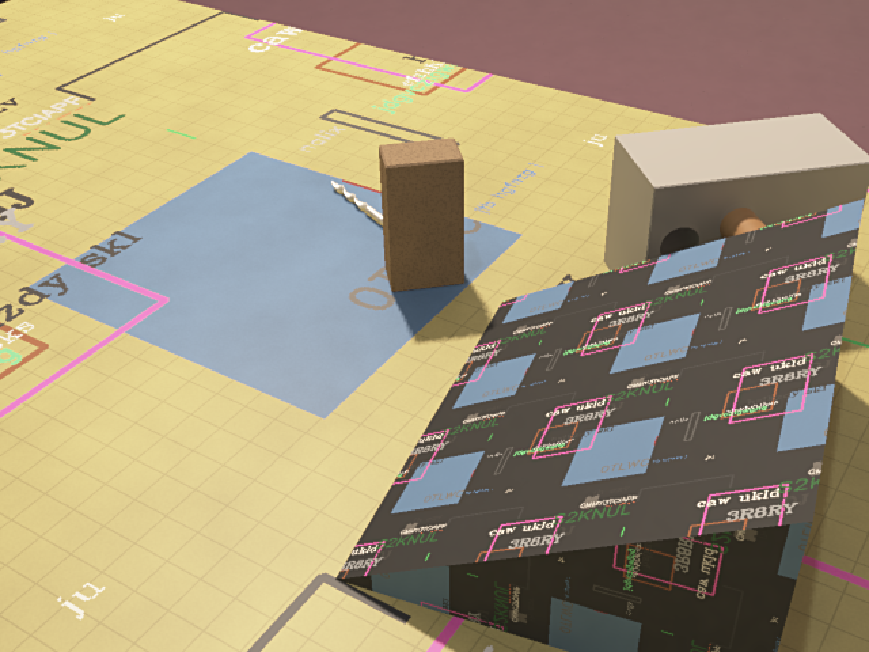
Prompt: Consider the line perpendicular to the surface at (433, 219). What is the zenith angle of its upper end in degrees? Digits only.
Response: 90

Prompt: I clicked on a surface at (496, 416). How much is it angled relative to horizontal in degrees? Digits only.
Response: 30

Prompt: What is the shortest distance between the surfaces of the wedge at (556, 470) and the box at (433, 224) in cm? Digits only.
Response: 2.0

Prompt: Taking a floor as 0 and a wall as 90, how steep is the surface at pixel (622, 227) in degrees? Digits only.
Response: 90

